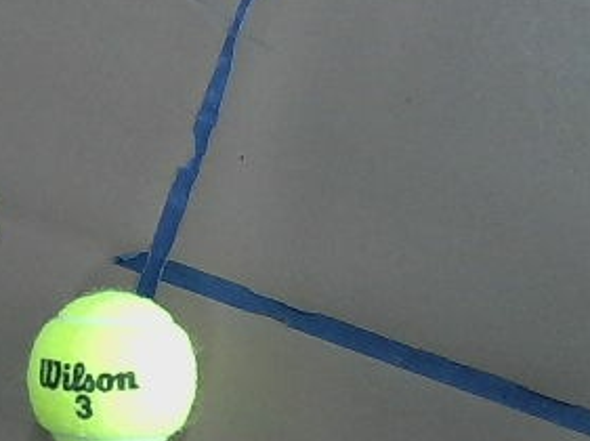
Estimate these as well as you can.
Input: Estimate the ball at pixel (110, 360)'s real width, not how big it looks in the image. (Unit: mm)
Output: I'd say 66 mm.
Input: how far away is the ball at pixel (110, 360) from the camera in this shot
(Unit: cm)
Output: About 36.6 cm from the camera.
